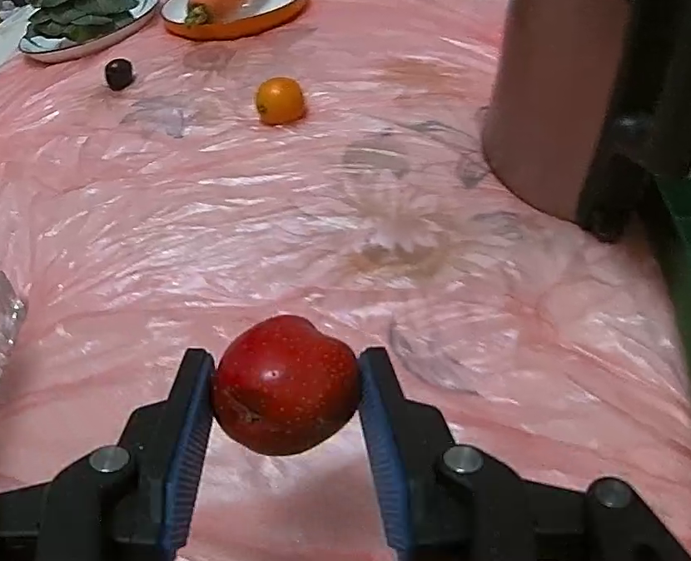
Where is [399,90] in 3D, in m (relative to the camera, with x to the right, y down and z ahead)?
(0.046, -0.151, 0.391)

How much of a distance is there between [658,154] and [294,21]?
41.7 cm

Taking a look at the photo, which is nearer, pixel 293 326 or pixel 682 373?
pixel 293 326

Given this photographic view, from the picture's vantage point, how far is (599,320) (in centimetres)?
24.3

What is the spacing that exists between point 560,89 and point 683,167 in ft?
0.297

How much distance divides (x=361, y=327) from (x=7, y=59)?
1.926 feet

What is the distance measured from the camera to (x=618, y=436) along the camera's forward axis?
0.648 ft

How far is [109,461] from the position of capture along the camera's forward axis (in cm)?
7.3

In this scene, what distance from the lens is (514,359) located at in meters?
0.231

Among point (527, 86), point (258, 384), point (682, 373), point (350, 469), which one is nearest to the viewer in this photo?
point (258, 384)

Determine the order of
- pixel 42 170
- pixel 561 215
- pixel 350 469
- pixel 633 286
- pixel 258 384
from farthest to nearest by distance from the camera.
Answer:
1. pixel 42 170
2. pixel 561 215
3. pixel 633 286
4. pixel 350 469
5. pixel 258 384

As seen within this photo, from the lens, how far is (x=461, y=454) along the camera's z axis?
7.9 centimetres

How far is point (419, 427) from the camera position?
0.291 ft

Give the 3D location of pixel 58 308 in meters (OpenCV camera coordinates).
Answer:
(-0.162, 0.019, 0.260)

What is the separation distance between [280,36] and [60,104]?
22.6cm

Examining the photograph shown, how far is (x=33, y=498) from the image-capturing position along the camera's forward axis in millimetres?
65

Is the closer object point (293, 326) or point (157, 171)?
point (293, 326)

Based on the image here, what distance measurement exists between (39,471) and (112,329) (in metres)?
0.086

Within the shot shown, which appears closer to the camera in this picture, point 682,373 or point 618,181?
point 682,373

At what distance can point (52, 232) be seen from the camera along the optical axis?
0.301m

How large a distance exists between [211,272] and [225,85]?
218mm

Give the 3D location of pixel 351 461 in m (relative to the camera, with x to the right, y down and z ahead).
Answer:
(0.004, 0.072, 0.196)

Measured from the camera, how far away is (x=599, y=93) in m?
0.247
